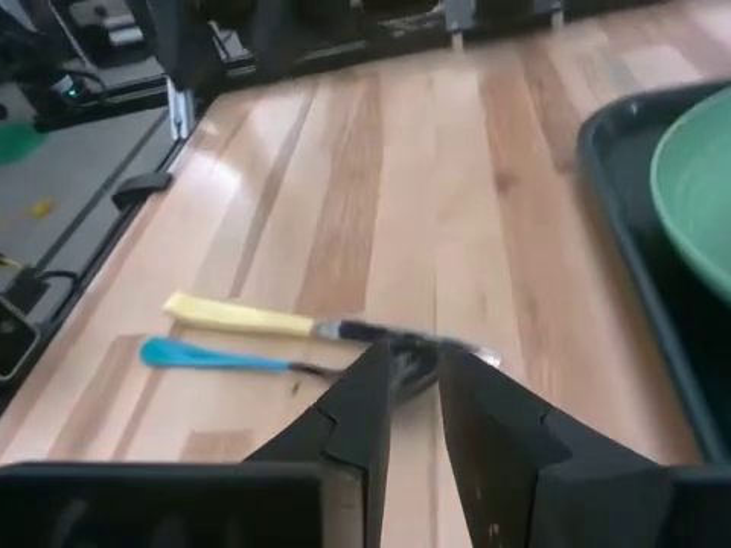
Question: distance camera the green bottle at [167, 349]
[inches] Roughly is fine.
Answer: Not visible

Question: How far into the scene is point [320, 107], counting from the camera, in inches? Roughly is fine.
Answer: 21 inches

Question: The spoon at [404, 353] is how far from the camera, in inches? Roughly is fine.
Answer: 10 inches

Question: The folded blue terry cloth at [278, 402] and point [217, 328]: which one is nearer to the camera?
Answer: Can't see any folded blue terry cloth

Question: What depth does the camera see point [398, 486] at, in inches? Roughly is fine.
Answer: 9 inches

